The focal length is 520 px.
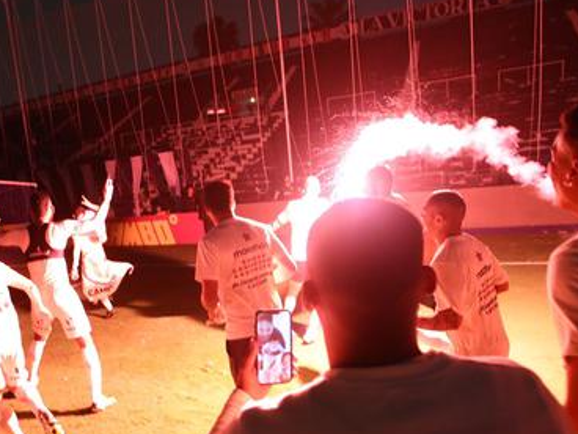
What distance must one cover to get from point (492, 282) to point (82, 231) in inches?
228

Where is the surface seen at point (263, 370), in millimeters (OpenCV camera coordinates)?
(-101, 583, 1944)

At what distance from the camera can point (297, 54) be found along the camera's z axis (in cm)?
2824

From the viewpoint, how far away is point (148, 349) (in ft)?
26.8

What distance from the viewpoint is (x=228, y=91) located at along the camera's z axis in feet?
95.2

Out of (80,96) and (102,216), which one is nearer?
(102,216)

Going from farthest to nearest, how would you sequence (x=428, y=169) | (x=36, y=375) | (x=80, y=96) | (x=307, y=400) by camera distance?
1. (x=80, y=96)
2. (x=428, y=169)
3. (x=36, y=375)
4. (x=307, y=400)

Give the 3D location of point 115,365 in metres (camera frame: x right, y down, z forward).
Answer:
(-2.65, 2.27, 7.53)

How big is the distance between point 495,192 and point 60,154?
26.5 m

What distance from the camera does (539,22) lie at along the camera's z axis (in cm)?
2533

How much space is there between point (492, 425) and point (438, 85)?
84.2ft

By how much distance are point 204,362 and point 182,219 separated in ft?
39.5

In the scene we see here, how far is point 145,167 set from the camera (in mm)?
27397

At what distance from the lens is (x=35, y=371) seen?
21.0 ft

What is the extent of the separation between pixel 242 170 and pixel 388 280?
26033 mm

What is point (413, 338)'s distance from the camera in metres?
1.41

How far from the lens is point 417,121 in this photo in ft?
78.5

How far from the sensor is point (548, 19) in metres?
25.5

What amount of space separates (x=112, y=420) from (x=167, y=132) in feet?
84.3

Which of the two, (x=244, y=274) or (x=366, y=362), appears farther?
(x=244, y=274)

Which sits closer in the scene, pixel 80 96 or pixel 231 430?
pixel 231 430

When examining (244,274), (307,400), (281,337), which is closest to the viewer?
(307,400)

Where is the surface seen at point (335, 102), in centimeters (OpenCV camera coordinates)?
(216, -558, 2673)
